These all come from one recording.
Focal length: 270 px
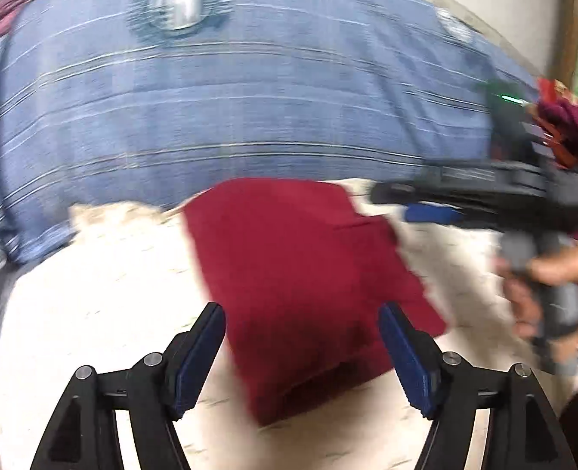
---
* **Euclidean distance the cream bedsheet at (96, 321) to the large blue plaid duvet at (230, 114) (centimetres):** 31.1
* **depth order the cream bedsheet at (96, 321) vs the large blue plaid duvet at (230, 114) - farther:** large blue plaid duvet
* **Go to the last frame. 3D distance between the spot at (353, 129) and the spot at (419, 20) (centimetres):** 30.5
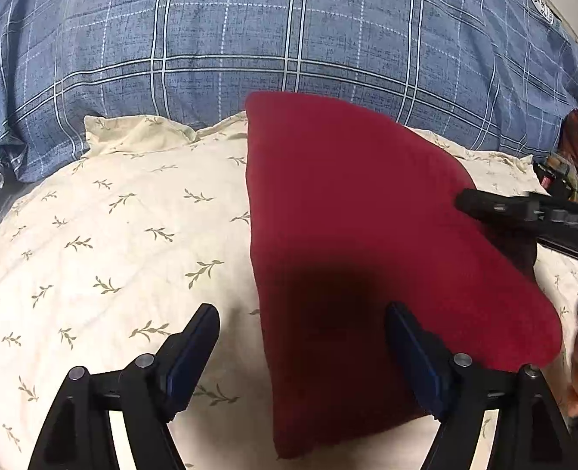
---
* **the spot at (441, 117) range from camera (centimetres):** 31.0
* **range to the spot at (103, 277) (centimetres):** 15.2
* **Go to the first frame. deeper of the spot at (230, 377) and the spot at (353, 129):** spot at (353, 129)
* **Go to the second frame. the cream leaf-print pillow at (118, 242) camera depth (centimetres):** 17.1
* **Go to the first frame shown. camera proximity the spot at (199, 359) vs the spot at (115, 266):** spot at (199, 359)
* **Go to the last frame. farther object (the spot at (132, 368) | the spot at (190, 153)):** spot at (190, 153)
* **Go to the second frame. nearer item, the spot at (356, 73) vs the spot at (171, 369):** spot at (171, 369)
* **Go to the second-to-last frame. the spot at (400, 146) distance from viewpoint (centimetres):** 43.1
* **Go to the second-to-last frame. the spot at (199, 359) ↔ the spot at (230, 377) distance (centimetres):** 12.9
